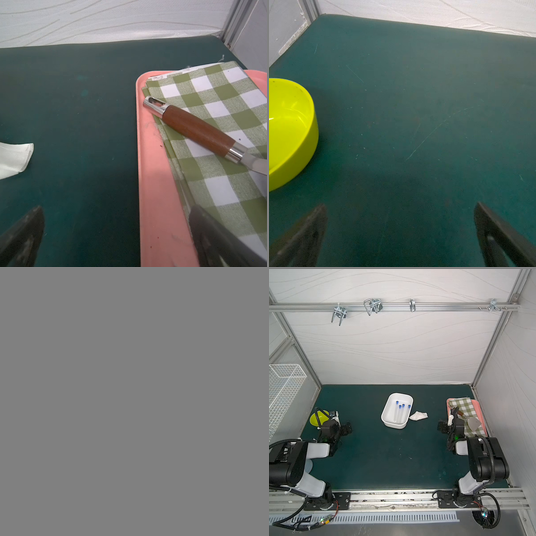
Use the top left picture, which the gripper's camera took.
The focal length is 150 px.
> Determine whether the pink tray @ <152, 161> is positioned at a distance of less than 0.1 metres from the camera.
No
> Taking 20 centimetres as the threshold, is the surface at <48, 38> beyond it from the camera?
Yes
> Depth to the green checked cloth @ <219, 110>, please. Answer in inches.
~9 inches
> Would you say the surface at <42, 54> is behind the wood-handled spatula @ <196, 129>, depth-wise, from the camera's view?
Yes
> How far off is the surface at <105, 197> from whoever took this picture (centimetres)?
~16 centimetres
